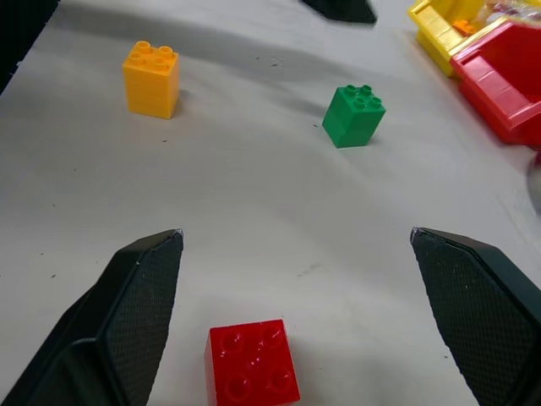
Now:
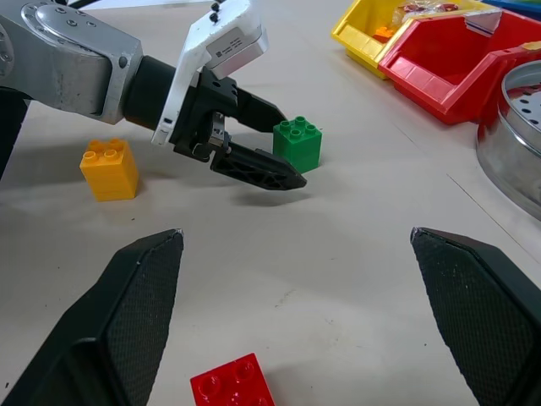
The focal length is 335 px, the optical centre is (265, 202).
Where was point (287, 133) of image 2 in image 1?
[351, 98]
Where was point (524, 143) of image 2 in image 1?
out of view
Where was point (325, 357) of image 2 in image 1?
[339, 341]
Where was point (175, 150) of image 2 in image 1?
moved
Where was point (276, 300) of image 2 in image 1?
[300, 269]
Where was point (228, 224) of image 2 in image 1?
[264, 176]
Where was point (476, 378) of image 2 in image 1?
on the gripper
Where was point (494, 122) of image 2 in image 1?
out of view
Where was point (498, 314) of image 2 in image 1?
on the gripper
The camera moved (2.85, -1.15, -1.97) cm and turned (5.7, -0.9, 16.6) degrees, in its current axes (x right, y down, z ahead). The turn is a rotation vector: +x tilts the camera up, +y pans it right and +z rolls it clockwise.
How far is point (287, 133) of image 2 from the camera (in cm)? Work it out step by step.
Match in image 1: (351, 98)
Lens distortion: small
Corrected for the turn = (351, 98) rotated by (-5.7, 0.9, -16.6) degrees = (326, 113)
Disparity in x = 326 − 287 = 39 px
Pixels from centre = 326 − 265 = 61 px
Depth = (focal length × move right − pixels from centre × move ahead) ÷ disparity = (335 × 2.85 − 61 × (-1.97)) ÷ 39 = (954.75 − (-120.17)) ÷ 39 = 1074.92 ÷ 39 = 27.6 cm
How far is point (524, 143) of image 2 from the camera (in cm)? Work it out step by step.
Match in image 1: out of view, so can't triangulate
Depth by eye ≈ 27.3 cm
